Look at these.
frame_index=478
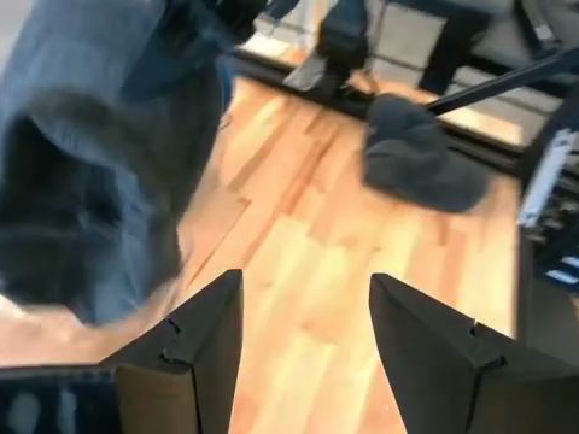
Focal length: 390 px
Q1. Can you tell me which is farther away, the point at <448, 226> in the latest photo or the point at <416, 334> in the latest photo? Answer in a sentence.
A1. Of the point at <448, 226> in the latest photo and the point at <416, 334> in the latest photo, the one sitting further away is the point at <448, 226> in the latest photo.

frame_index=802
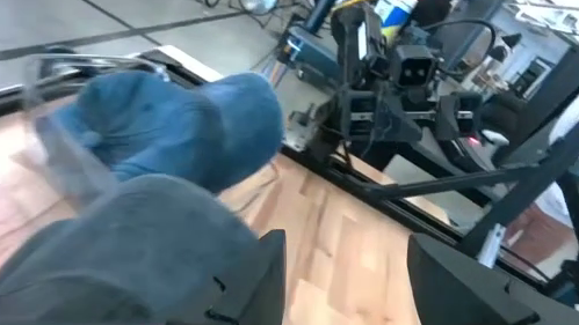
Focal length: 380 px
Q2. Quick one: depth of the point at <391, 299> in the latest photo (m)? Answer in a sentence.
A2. Relative to the camera, the point at <391, 299> in the latest photo sits at a depth of 0.567 meters.

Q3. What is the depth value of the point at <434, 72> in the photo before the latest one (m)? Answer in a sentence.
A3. The camera sees the point at <434, 72> in the photo before the latest one at a depth of 1.057 meters.

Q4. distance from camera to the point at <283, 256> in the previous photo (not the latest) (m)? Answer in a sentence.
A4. From where the picture was taken, the point at <283, 256> in the previous photo (not the latest) is about 0.517 meters away.

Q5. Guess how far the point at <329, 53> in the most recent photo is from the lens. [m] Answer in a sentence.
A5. The point at <329, 53> in the most recent photo has a depth from the camera of 0.918 meters.

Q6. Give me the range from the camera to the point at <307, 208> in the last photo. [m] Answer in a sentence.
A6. Relative to the camera, the point at <307, 208> in the last photo sits at a depth of 0.676 meters.

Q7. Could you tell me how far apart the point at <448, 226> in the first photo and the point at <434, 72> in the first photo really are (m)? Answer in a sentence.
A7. The real-world distance between the point at <448, 226> in the first photo and the point at <434, 72> in the first photo is approximately 0.610 meters.

